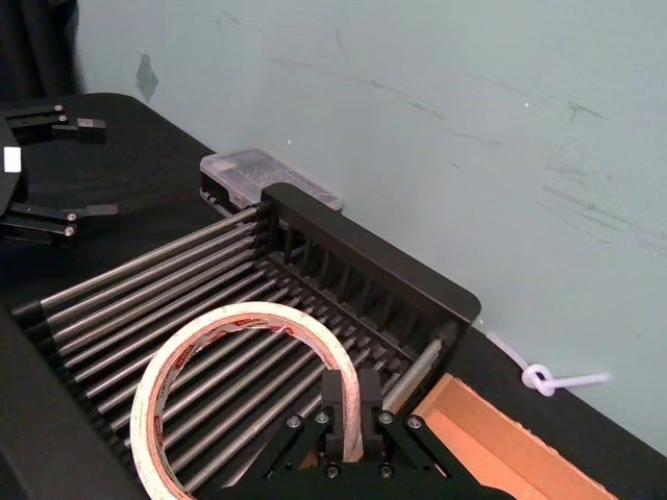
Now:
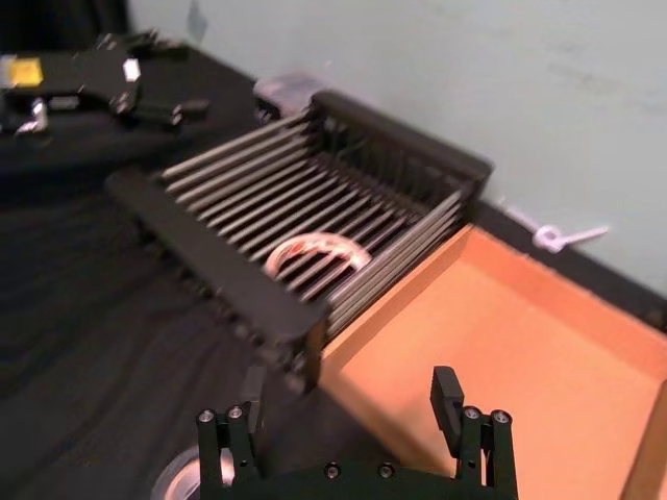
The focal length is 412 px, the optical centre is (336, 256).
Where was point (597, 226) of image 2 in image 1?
[596, 373]
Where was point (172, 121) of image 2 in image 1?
[65, 231]
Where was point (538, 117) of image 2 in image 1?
[529, 241]
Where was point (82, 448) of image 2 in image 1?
out of view
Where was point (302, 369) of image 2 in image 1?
out of view
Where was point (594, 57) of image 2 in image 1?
[600, 188]
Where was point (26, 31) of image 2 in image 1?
out of view
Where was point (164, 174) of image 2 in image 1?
[42, 303]
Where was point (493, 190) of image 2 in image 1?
hidden
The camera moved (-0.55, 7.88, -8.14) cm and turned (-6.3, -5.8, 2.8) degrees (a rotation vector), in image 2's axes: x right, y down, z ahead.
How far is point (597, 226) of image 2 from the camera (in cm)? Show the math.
Same point in image 1: (596, 373)
Lens distortion: small
Corrected for the turn = (596, 373) rotated by (6.3, 5.8, -2.8) degrees = (656, 318)
Shift in y = 318 − 226 = 92 px
Pixels from centre = 318 − 256 = 62 px
Depth = (focal length × move down − pixels from centre × move ahead) ÷ shift = (412 × 7.88 − 62 × (-8.14)) ÷ 92 = (3246.56 − (-504.68)) ÷ 92 = 3751.24 ÷ 92 = 40.8 cm
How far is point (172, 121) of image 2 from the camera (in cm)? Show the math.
Same point in image 1: (65, 231)
Lens distortion: small
Corrected for the turn = (65, 231) rotated by (6.3, 5.8, -2.8) degrees = (117, 200)
Shift in y = 200 − 121 = 79 px
Pixels from centre = 200 − 256 = -56 px
Depth = (focal length × move down − pixels from centre × move ahead) ÷ shift = (412 × 7.88 − (-56) × (-8.14)) ÷ 79 = (3246.56 − 455.84) ÷ 79 = 2790.72 ÷ 79 = 35.3 cm
